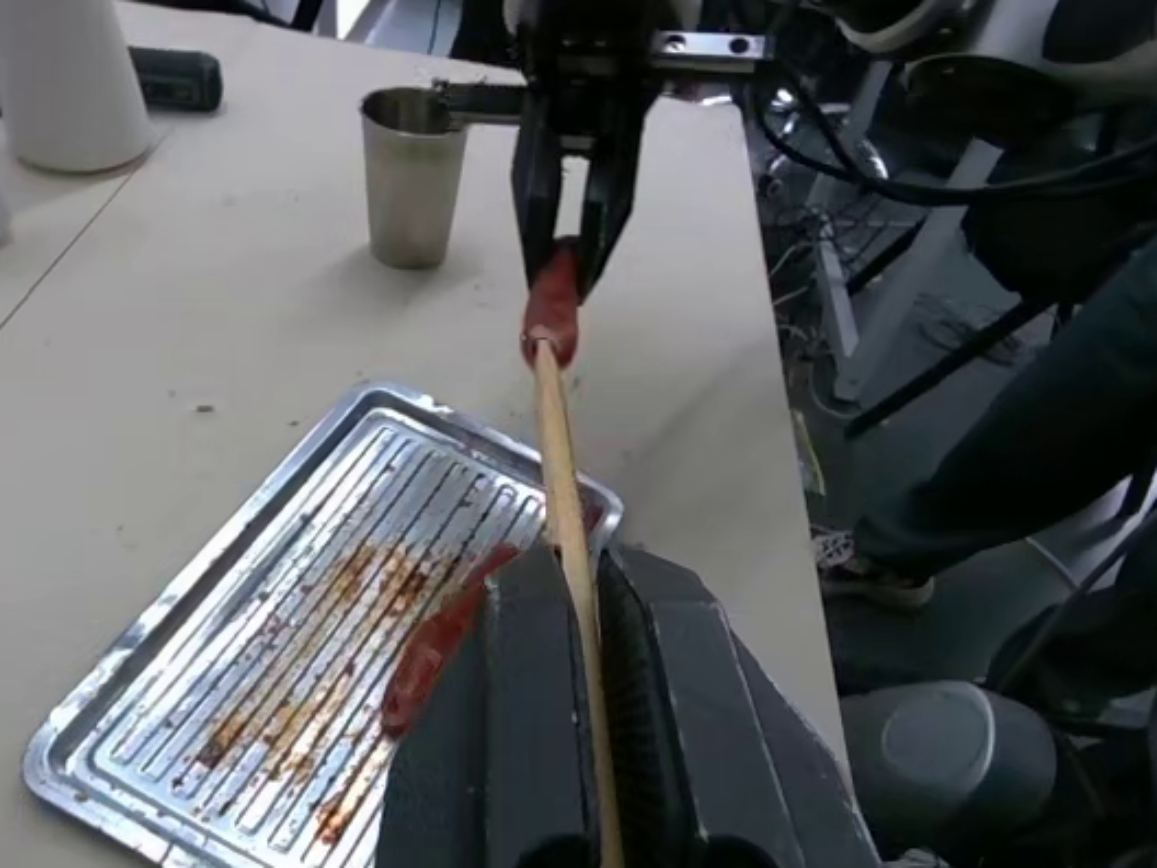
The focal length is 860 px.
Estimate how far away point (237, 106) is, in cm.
61.3
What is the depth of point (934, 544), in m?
1.13
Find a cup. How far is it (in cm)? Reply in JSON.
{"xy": [415, 152], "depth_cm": 43.6}
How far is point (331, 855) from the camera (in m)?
0.26
